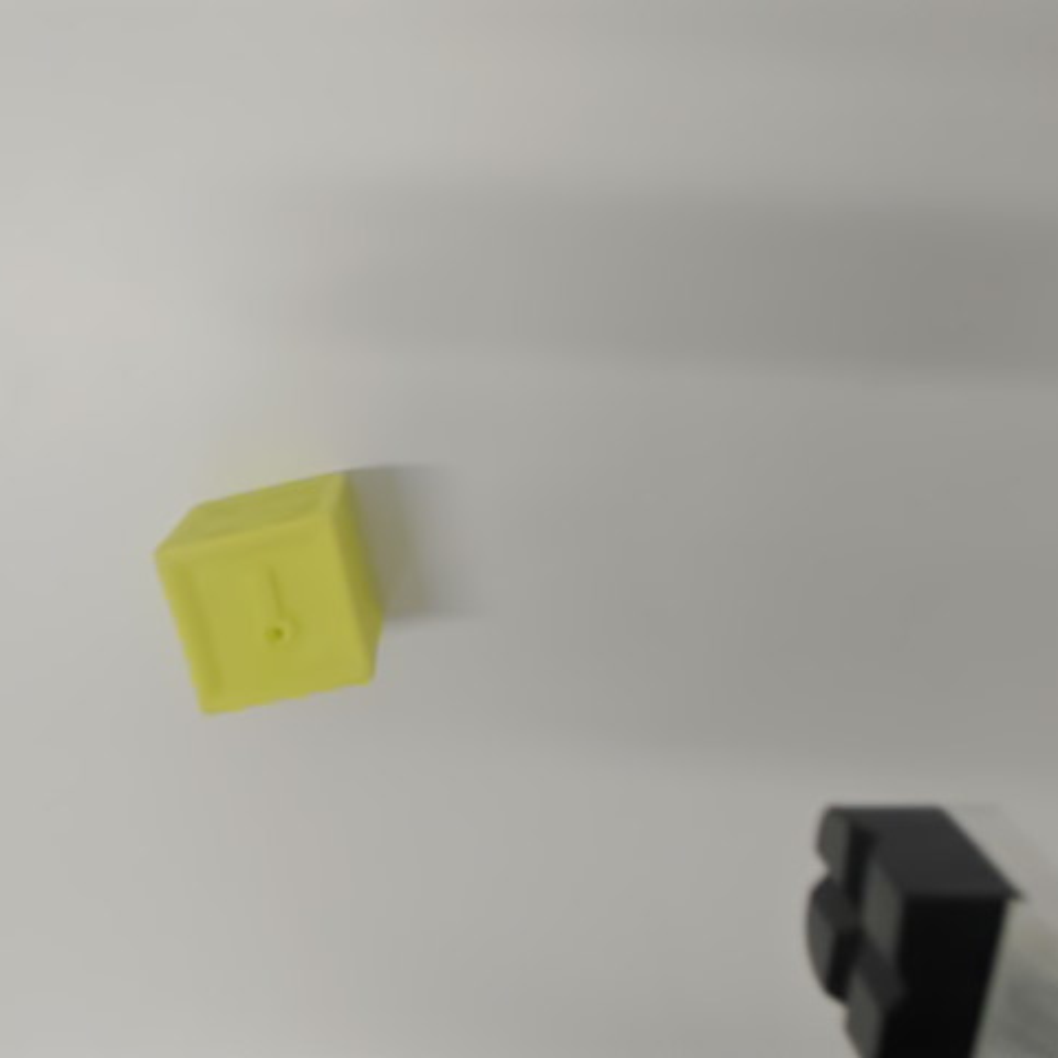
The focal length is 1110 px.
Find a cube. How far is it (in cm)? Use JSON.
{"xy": [267, 583], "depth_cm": 32.9}
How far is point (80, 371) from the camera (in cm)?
36.3
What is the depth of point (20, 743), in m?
0.399
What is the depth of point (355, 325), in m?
0.356
